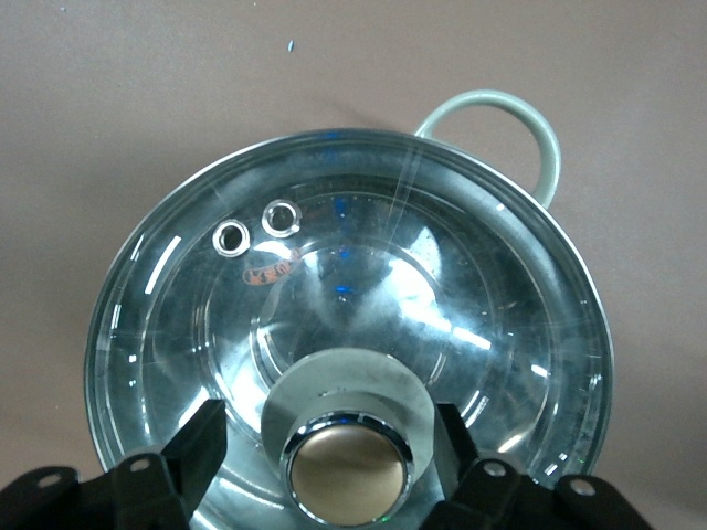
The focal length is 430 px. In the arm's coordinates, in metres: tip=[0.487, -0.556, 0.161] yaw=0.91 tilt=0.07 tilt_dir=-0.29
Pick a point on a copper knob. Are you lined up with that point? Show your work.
Copper knob: pixel (345, 476)
Spot straight below the gripper: (330, 431)
Offset right in the picture ≈ 0.006 m
Offset up in the picture ≈ 0.001 m
Picture right, in the arm's axes = (cos(yaw), sin(yaw)) = (cos(0.91), sin(0.91)) = (0.614, 0.790)
Picture up, in the arm's axes = (-sin(yaw), cos(yaw)) = (-0.790, 0.614)
Move = offset right × picture right + offset up × picture up = 0.006 × (0.614, 0.790) + 0.001 × (-0.790, 0.614) = (0.003, 0.005) m
Target = tip + move = (0.487, -0.556) + (0.003, 0.005) = (0.490, -0.551) m
Distance to move = √(0.003² + 0.005²) = 0.006 m
Lined up (within 0.02 m)? 0.006 < 0.02, so yes
